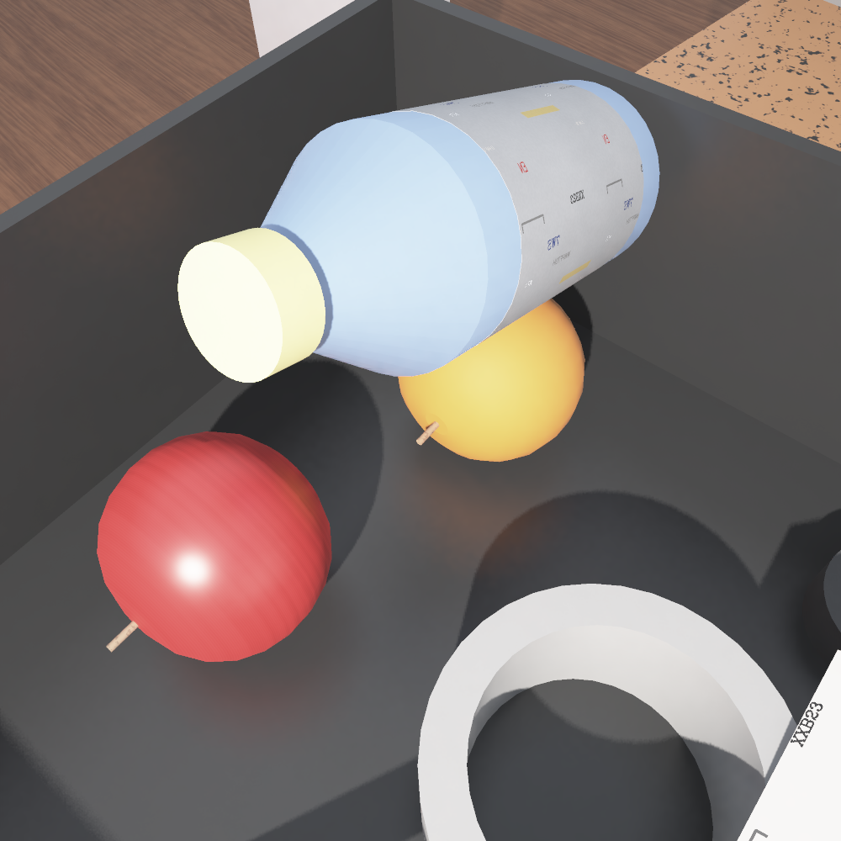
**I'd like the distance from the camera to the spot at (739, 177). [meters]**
~0.261 m

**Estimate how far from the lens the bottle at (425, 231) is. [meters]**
~0.175 m

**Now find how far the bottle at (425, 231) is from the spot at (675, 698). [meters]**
~0.163 m

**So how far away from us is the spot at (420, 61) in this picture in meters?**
~0.317 m

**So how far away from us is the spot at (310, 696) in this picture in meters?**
~0.264 m

